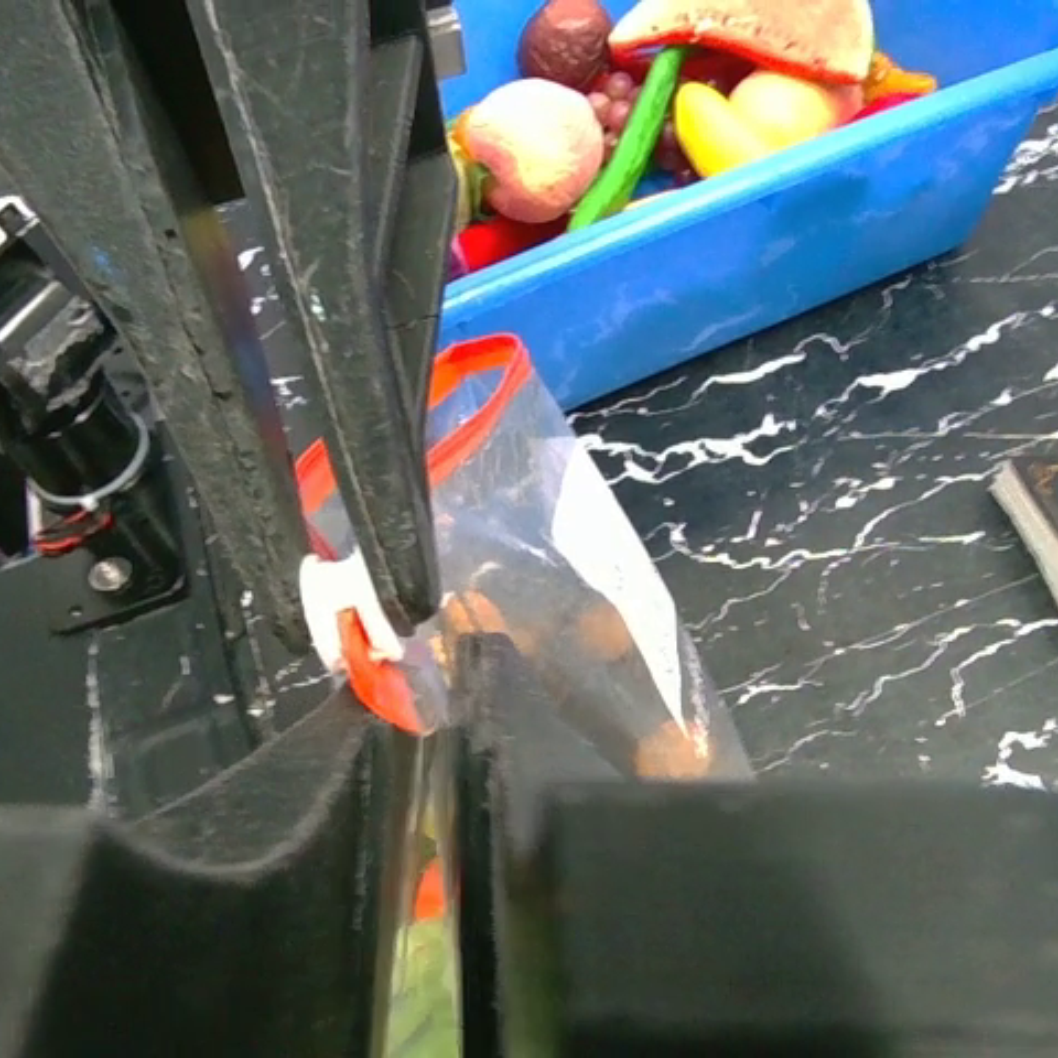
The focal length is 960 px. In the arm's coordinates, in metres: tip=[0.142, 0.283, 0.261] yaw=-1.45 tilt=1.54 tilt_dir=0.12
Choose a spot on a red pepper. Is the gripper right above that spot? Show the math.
Red pepper: at (497, 232)
Going straight down, the gripper lands at: (435, 648)
Gap right in the image ≈ -0.002 m
Gap up in the image ≈ 0.390 m
Image right, in the arm's axes = (cos(yaw), sin(yaw)) = (cos(-1.45), sin(-1.45)) = (0.121, -0.993)
Image up, in the arm's axes = (-sin(yaw), cos(yaw)) = (0.993, 0.121)
Move = gap right * image right + gap up * image up = -0.002 * (0.121, -0.993) + 0.390 * (0.993, 0.121) = (0.387, 0.049) m
New position = tip + move = (0.142, 0.283) + (0.387, 0.049) = (0.529, 0.332) m
Distance to move = sqrt(0.387^2 + 0.049^2) = 0.390 m
Lined up (within 0.02 m)? 0.390 >= 0.02, so no
